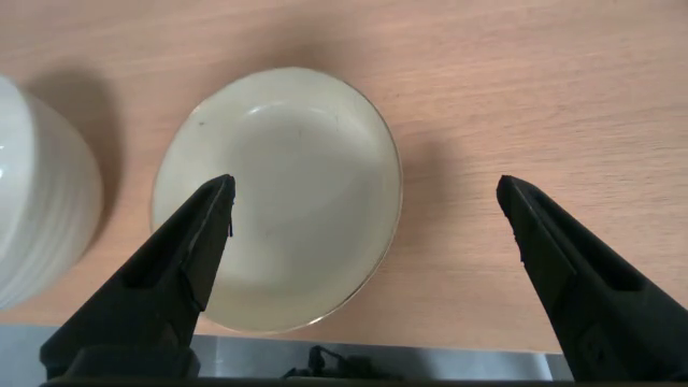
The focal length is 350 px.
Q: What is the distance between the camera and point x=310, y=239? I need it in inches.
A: 7.7 in
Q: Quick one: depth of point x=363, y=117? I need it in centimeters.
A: 19.2 cm
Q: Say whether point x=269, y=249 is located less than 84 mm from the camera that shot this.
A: No
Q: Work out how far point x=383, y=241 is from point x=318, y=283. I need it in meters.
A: 0.041 m
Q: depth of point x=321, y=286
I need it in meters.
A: 0.186 m
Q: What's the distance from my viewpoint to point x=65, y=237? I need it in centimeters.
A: 20.1 cm
